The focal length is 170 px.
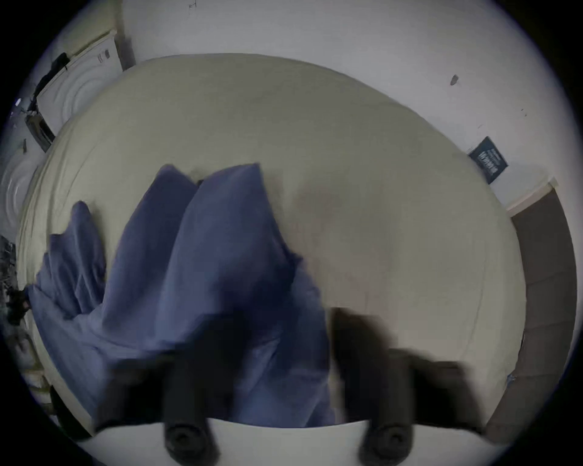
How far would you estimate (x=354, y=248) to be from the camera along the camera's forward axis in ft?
0.454

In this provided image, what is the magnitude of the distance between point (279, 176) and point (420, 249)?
0.164m

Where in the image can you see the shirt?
(214, 253)

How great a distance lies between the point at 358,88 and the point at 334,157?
0.297 meters

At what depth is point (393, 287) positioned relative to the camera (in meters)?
0.131

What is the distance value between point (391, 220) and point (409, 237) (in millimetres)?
27

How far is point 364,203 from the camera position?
156 mm

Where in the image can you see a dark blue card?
(489, 158)

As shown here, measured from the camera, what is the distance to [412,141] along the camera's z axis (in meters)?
0.233

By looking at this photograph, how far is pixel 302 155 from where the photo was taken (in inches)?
6.52

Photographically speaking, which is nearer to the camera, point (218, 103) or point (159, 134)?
point (159, 134)

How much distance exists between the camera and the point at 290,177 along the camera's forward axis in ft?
0.506

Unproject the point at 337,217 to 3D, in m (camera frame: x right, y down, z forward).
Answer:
(0.040, -0.013, 0.146)

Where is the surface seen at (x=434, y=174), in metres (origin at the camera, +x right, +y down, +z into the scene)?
(0.234, -0.097, 0.208)

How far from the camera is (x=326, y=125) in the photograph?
0.193 m

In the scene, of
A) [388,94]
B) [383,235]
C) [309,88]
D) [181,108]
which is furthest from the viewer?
[388,94]

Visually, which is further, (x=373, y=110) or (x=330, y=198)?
(x=373, y=110)

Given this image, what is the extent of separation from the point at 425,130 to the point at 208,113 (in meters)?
0.450

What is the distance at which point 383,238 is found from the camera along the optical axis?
146mm
